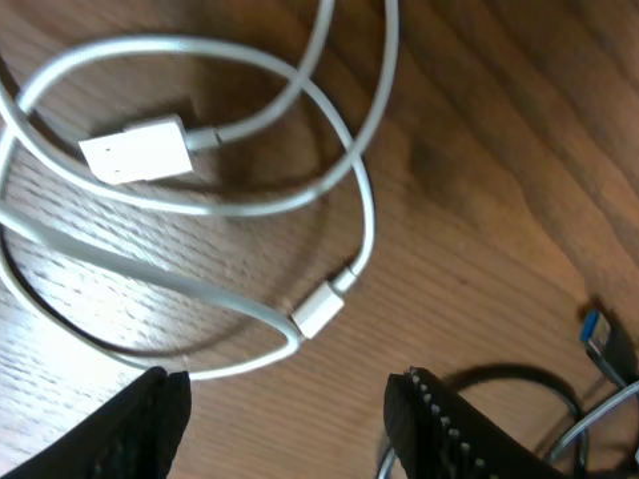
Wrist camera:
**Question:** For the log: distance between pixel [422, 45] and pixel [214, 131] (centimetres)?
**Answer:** I get 6.0 centimetres.

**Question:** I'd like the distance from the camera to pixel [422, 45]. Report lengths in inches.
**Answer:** Roughly 4.6 inches.

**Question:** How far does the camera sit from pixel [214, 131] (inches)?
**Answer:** I'd estimate 4.5 inches.

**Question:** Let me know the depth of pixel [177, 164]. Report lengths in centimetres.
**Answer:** That's 11.3 centimetres.

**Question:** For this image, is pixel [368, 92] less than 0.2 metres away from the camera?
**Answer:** Yes.

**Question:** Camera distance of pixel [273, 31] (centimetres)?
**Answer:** Looks like 10.8 centimetres.

